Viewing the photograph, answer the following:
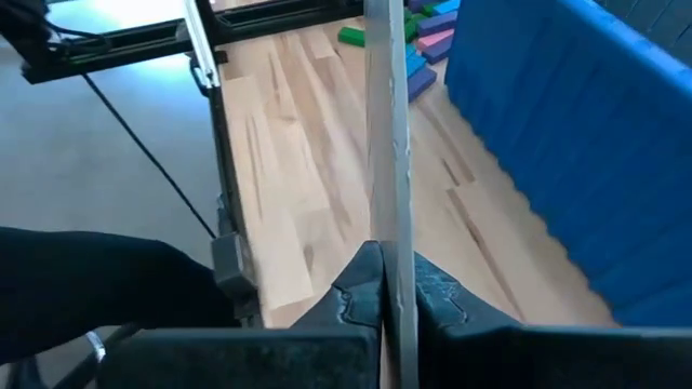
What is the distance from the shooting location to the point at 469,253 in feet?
1.200

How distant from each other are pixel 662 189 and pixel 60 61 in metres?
0.760

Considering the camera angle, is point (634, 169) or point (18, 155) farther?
point (18, 155)

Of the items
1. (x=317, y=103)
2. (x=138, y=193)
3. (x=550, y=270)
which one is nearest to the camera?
(x=550, y=270)

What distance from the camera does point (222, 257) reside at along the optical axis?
31.4 centimetres

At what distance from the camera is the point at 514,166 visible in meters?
0.398

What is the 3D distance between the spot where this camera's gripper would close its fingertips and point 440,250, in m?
0.276

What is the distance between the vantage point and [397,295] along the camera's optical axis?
7.1 cm

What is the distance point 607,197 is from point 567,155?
50 mm

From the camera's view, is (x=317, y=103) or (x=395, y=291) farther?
(x=317, y=103)

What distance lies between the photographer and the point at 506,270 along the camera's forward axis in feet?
1.161

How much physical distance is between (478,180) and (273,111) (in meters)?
0.292

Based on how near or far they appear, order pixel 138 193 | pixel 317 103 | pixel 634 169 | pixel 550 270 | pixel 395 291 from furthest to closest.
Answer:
pixel 138 193 > pixel 317 103 > pixel 550 270 > pixel 634 169 > pixel 395 291

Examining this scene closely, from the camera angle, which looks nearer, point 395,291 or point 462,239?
point 395,291

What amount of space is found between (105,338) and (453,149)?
1.069 metres

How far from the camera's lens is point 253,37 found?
597 mm

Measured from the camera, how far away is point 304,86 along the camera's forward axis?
52.4 centimetres

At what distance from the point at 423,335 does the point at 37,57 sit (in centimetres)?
70.1

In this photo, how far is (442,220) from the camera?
15.30 inches

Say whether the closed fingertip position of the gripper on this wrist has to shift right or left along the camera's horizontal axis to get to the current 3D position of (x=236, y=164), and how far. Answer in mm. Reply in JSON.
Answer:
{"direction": "left", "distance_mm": 156}

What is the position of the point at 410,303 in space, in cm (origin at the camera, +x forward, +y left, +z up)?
(6.7, -1.2, -2.1)

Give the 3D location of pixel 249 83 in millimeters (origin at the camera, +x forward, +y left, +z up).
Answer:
(533, 155, 171)

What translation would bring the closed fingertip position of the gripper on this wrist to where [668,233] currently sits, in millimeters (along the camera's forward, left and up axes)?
(140, -218, -9)

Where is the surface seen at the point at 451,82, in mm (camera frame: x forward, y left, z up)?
(476, -137, 155)

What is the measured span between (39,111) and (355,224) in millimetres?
1973

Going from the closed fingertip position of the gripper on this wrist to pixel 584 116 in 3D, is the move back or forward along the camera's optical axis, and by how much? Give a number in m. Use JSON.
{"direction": "forward", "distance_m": 0.175}

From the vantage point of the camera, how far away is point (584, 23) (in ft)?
0.833
